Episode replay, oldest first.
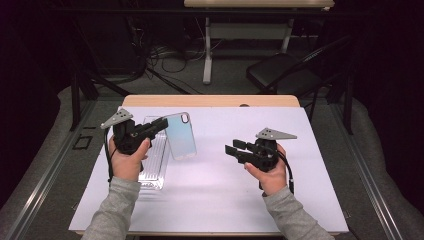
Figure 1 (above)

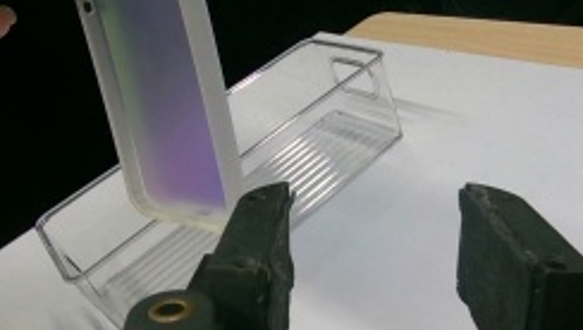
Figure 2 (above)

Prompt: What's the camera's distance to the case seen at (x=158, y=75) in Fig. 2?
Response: 21.5 cm

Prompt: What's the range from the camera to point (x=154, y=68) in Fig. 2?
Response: 21.6 cm

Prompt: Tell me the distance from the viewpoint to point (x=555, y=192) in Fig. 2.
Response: 30.4 cm

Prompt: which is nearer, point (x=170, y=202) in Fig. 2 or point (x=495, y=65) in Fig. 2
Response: Point (x=170, y=202) in Fig. 2

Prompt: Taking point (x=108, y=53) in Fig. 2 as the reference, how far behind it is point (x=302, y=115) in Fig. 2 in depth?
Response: 12.2 cm

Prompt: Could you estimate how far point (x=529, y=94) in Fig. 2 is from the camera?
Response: 39.3 cm

